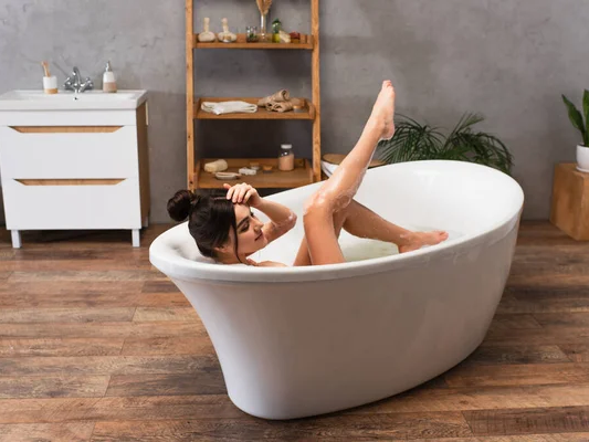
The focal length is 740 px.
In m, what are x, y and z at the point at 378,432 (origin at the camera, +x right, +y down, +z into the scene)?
(0.24, 0.61, 2.13)

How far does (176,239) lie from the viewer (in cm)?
212

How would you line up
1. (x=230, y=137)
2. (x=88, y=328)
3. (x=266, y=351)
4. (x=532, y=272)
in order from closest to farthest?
(x=266, y=351) → (x=88, y=328) → (x=532, y=272) → (x=230, y=137)

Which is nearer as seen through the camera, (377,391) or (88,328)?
(377,391)

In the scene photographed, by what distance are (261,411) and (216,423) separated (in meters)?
0.14

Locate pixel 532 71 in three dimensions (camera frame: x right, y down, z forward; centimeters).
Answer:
(127, -80, 395)

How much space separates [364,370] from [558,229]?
7.32ft

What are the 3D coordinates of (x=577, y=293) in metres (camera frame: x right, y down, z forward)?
(1.19, 0.30, 3.11)

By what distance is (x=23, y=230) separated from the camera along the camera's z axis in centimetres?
383

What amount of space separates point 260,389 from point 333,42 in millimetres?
2220

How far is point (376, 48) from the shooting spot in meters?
3.85

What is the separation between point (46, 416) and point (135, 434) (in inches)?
11.6

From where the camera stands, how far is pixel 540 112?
13.2 ft

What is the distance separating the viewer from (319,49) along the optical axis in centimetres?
384

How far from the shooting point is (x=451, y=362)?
2.43m

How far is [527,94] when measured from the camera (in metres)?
3.99

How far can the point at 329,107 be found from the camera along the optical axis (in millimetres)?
3938

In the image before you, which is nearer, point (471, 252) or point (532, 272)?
point (471, 252)

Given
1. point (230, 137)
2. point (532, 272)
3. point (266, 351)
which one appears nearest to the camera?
point (266, 351)

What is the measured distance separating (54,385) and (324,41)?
2.25 meters

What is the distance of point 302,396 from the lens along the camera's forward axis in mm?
2148

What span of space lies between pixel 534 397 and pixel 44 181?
2400mm

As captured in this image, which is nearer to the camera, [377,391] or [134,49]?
[377,391]
